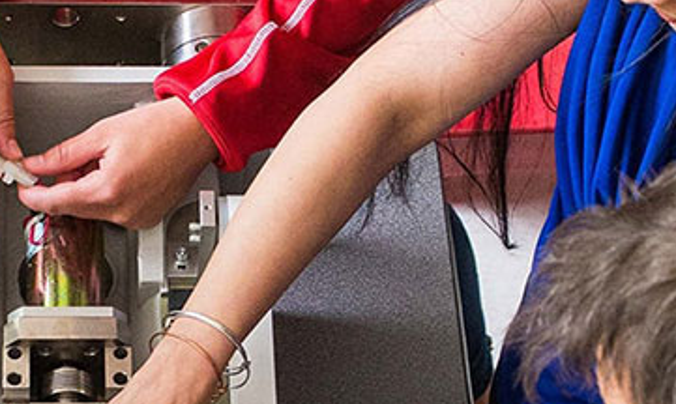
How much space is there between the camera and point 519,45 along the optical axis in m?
1.33

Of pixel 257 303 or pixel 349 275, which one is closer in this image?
pixel 257 303

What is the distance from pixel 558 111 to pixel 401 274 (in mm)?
232

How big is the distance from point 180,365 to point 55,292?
0.12 metres

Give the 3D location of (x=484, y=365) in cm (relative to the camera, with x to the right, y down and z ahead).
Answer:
(15, 16, 162)

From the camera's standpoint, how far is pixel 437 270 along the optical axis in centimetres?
152

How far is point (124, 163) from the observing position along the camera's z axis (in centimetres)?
129

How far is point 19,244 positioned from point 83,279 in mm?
87

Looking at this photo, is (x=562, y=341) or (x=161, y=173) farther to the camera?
(x=161, y=173)

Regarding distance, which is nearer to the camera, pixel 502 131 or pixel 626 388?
pixel 626 388

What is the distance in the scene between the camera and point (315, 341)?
4.79ft

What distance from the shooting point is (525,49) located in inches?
52.3

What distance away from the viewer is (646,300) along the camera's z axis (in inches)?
30.7

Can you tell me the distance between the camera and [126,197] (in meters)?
1.30

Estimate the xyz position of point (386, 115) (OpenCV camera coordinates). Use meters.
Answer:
(0.04, -0.07, 1.33)

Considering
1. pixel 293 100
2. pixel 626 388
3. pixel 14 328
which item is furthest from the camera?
pixel 293 100

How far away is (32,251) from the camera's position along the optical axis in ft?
4.26

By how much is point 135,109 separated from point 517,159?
1.19 meters

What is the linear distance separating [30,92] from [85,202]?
13 centimetres

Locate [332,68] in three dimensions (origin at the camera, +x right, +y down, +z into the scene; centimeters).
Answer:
(0, -12, 147)

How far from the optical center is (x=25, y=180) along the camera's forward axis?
1322 mm

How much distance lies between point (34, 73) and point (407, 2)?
1.06 feet

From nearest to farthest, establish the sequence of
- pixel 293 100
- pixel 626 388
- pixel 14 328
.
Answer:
pixel 626 388, pixel 14 328, pixel 293 100
